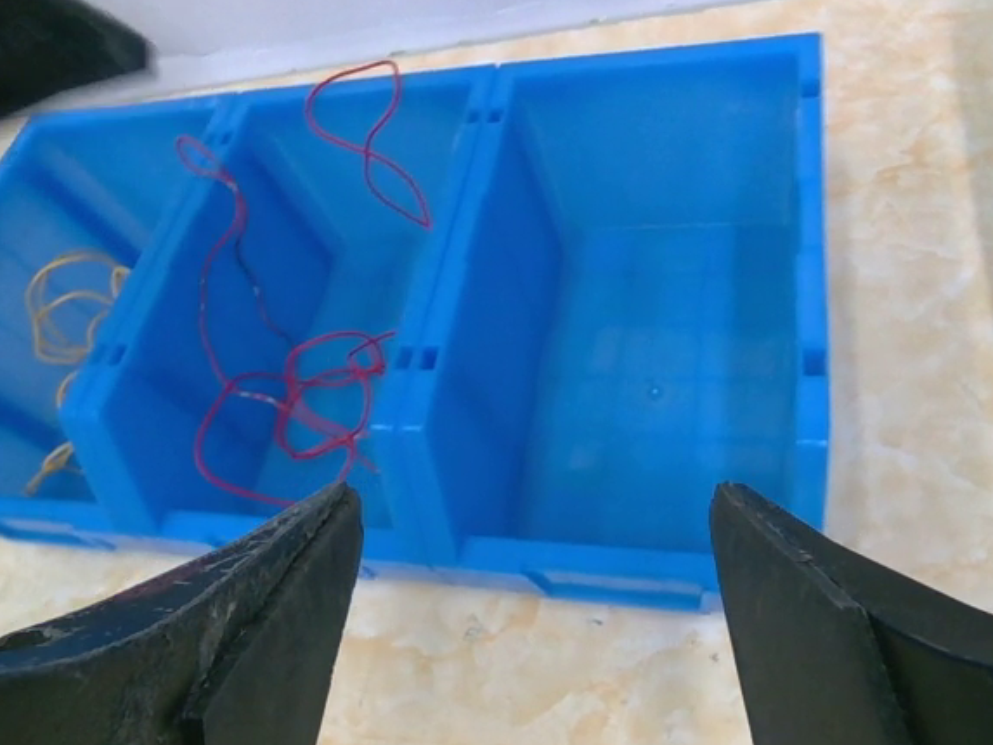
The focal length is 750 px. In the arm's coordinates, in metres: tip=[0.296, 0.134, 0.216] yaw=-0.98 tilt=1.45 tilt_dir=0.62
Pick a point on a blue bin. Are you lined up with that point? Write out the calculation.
Blue bin: pixel (616, 387)
Where the gripper would land if it went straight down: (662, 696)
Offset right in the picture ≈ -0.012 m
Offset up in the picture ≈ 0.151 m
Picture right, in the arm's axes = (cos(yaw), sin(yaw)) = (cos(-0.98), sin(-0.98)) = (0.557, -0.830)
Picture up, in the arm's axes = (-sin(yaw), cos(yaw)) = (0.830, 0.557)
Move = offset right × picture right + offset up × picture up = -0.012 × (0.557, -0.830) + 0.151 × (0.830, 0.557) = (0.119, 0.094) m
New position = tip + move = (0.296, 0.134) + (0.119, 0.094) = (0.415, 0.228) m
Length of the move = √(0.119² + 0.094²) = 0.152 m
Lined up (within 0.02 m)? 0.152 ≥ 0.02, so no
